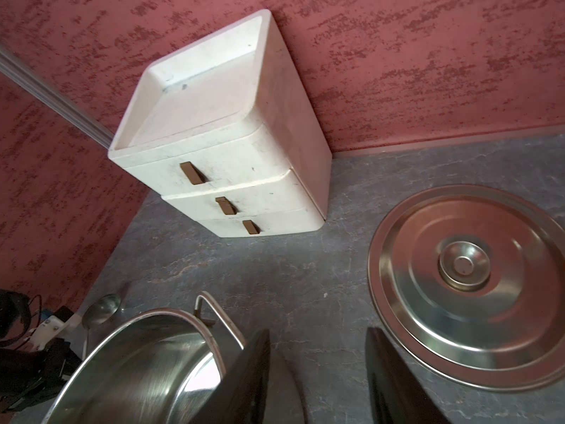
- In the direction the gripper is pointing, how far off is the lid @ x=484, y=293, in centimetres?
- around 16.3 centimetres
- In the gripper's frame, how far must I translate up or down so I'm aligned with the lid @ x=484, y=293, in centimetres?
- down 13.8 centimetres
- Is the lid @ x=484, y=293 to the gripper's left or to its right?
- right
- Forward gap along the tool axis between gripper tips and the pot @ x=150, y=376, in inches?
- around 5.8 inches
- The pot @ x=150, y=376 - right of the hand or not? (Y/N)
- N
